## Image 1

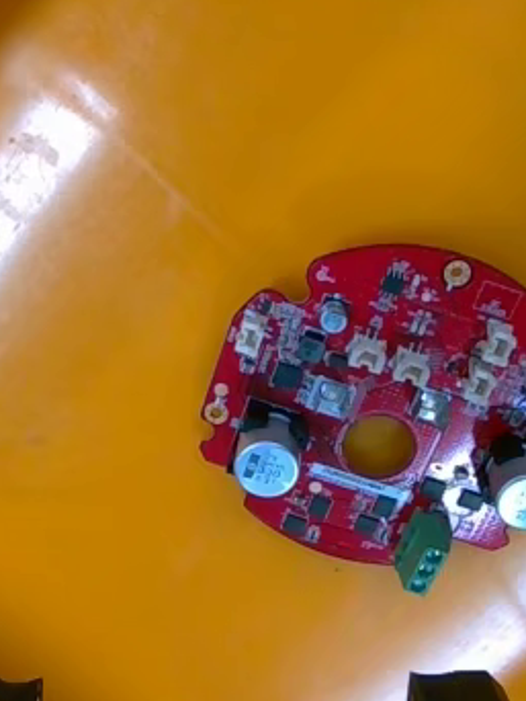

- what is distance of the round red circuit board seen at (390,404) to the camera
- 20 cm.
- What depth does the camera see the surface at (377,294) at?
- 19 cm.
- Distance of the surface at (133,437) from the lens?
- 22 cm.
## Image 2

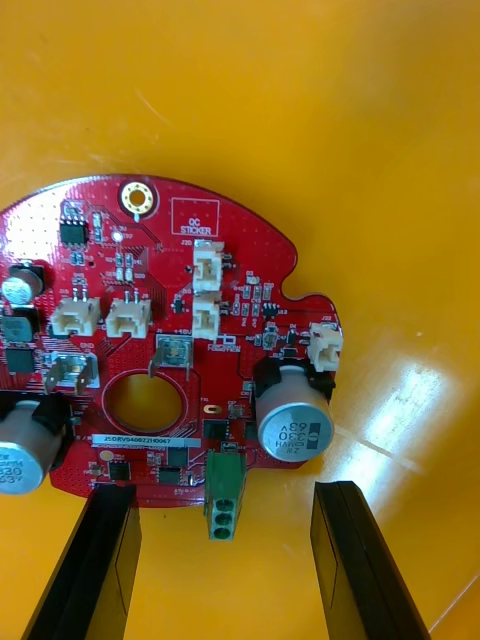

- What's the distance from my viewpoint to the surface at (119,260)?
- 8 cm.
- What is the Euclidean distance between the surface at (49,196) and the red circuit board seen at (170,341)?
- 4 cm.
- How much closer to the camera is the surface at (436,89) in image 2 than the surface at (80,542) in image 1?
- 14 cm.
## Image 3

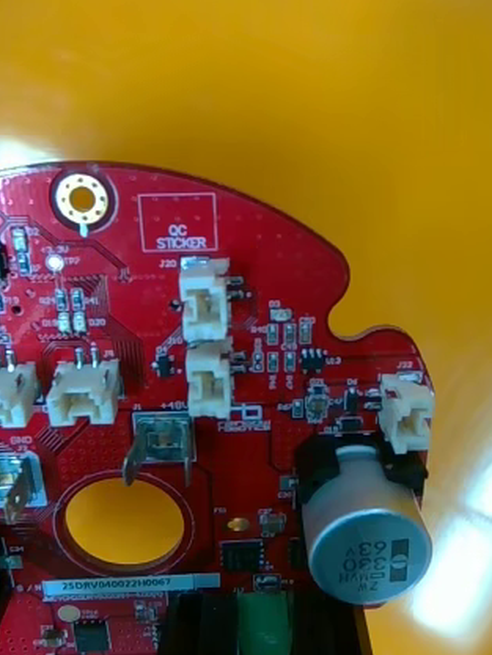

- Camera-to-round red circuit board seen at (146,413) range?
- 9 cm.
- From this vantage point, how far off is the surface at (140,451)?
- 9 cm.
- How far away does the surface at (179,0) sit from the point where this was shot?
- 10 cm.
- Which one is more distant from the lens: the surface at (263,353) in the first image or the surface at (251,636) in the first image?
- The surface at (251,636) in the first image.
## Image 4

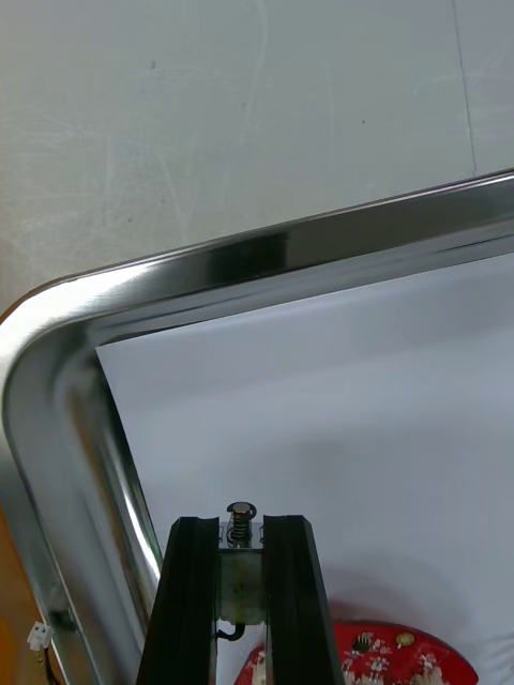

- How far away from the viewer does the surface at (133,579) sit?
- 15 cm.
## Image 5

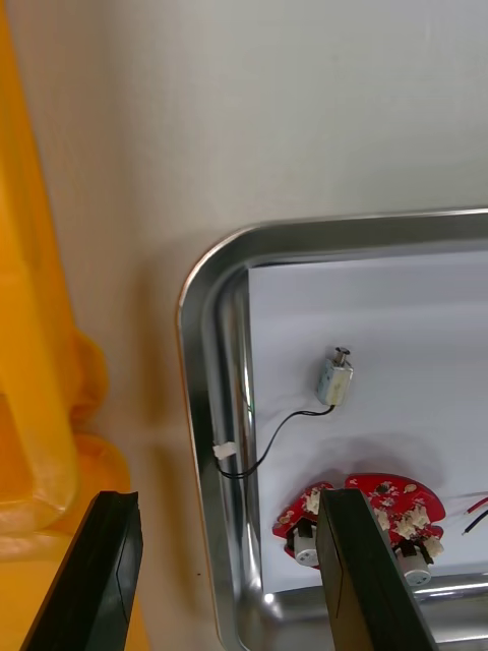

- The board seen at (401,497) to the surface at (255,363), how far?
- 11 cm.
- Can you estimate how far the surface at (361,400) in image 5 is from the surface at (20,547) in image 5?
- 16 cm.
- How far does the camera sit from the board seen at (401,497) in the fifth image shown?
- 21 cm.
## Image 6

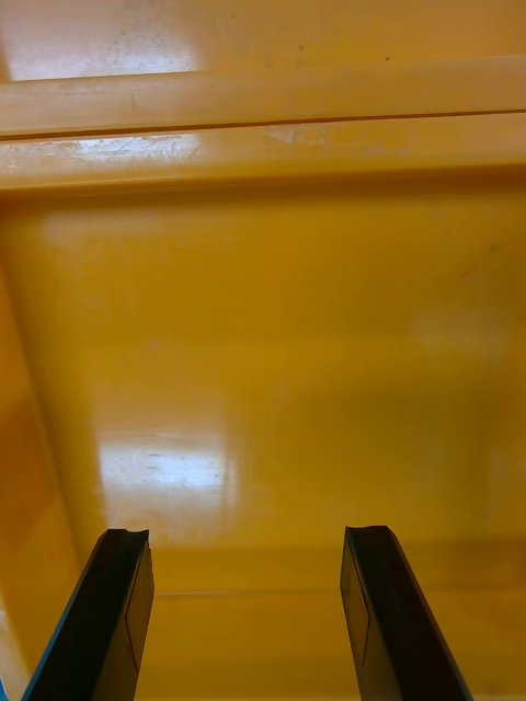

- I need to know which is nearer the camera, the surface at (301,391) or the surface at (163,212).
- The surface at (163,212).
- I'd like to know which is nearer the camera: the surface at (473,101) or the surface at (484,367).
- The surface at (473,101).
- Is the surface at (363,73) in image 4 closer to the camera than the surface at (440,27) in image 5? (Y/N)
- Y.
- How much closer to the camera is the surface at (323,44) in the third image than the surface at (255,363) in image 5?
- 9 cm.
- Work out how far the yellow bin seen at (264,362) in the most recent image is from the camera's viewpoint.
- 24 cm.
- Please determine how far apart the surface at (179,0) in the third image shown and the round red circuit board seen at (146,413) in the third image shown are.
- 7 cm.
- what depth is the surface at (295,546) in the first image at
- 23 cm.
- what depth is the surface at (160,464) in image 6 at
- 26 cm.
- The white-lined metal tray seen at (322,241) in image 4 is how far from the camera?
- 10 cm.
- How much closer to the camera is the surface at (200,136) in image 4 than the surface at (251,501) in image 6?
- 14 cm.
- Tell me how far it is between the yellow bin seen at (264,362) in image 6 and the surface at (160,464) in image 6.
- 9 cm.
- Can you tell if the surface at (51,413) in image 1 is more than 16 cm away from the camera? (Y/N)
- Y.
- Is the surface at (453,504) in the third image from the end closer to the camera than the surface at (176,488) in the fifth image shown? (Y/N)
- Y.
